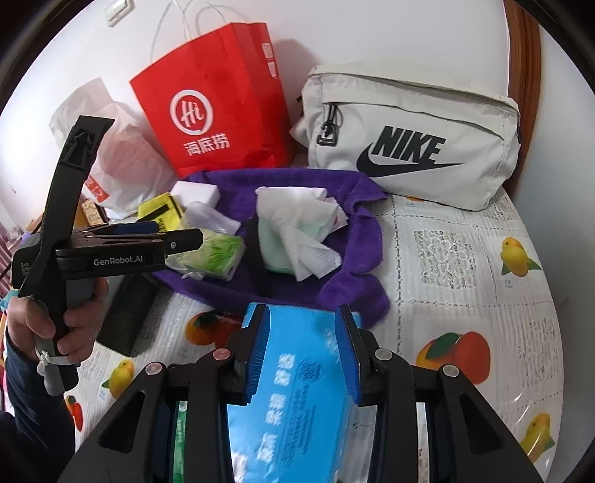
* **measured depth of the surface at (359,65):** 23 centimetres
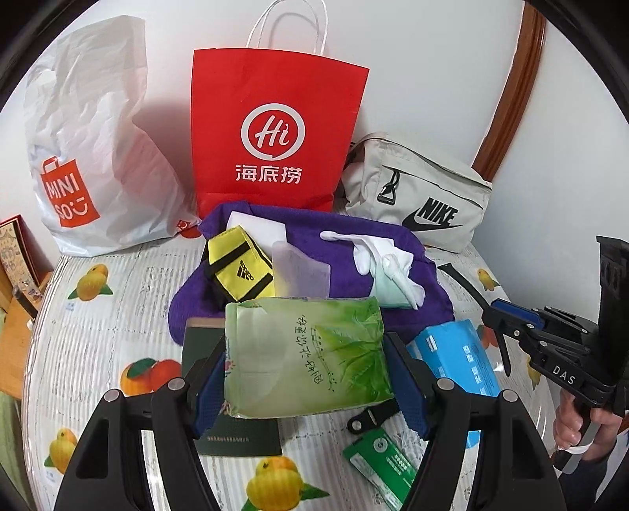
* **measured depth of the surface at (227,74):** 20 centimetres
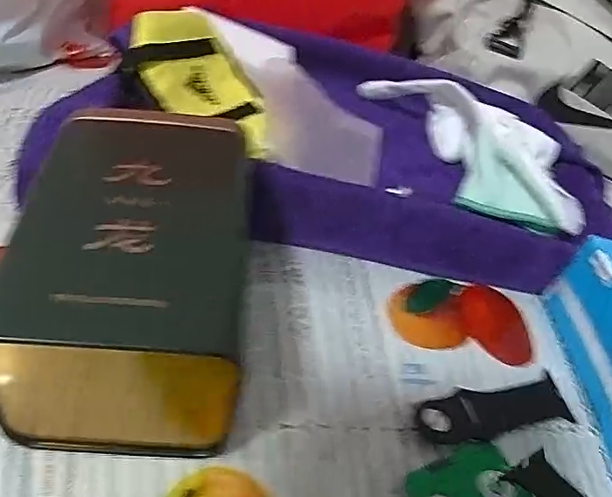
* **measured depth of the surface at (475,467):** 20 centimetres
